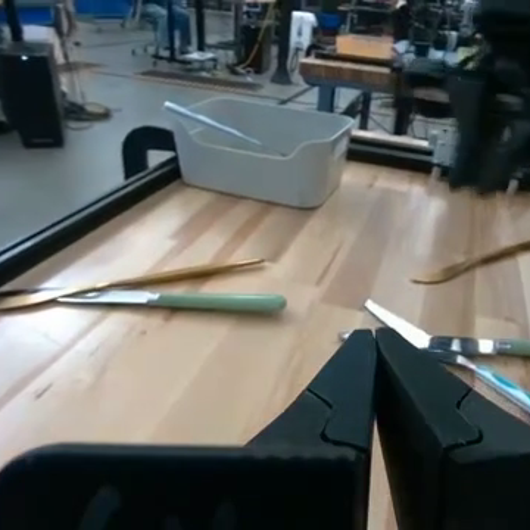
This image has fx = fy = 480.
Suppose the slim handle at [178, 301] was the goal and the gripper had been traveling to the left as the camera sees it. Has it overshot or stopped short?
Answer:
Stopped short.
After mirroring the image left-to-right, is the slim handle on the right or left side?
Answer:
Right.
